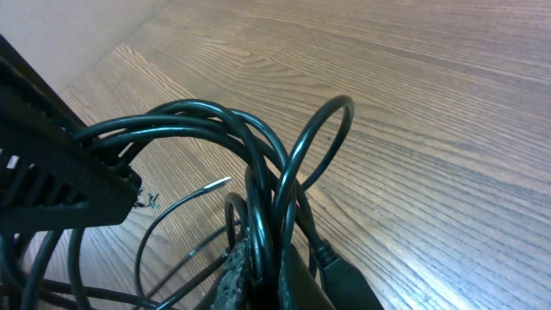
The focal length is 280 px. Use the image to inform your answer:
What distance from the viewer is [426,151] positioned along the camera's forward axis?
275mm

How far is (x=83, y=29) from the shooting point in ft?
2.363

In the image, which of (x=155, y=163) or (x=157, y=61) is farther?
(x=157, y=61)

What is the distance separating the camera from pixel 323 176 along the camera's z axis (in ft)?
0.991

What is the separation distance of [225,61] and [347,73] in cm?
23.6

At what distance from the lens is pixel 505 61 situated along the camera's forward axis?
296 mm

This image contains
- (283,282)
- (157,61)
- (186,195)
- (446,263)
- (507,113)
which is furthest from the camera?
(157,61)

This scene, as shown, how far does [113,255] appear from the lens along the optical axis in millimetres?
355

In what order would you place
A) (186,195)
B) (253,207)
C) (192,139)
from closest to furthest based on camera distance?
1. (253,207)
2. (186,195)
3. (192,139)

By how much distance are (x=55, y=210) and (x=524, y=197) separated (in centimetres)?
30.5

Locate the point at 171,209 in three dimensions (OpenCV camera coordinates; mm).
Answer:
(-130, 72, 357)

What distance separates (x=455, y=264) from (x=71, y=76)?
0.917m

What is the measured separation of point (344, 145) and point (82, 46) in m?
0.772

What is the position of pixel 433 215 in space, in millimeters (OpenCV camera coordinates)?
(139, 54, 241)

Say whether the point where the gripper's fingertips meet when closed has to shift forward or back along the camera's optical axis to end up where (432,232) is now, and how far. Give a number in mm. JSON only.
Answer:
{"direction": "forward", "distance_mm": 140}

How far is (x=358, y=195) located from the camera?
0.906 feet

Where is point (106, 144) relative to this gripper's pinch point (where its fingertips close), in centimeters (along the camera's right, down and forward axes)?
(-5.8, -3.8, 0.1)

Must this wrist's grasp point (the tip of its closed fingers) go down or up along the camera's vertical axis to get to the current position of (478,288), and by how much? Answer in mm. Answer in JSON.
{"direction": "down", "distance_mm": 65}

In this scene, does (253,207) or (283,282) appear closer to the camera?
(283,282)

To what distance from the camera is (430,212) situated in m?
0.243

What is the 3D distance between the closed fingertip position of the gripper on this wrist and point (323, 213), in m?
0.194

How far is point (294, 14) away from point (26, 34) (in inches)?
25.25

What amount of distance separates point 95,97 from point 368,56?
599mm

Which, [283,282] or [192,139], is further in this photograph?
[192,139]

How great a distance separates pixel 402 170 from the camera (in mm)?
273

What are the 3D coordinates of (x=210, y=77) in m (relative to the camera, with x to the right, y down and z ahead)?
(-0.111, -0.134, 0.495)

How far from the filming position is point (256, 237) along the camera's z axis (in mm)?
82
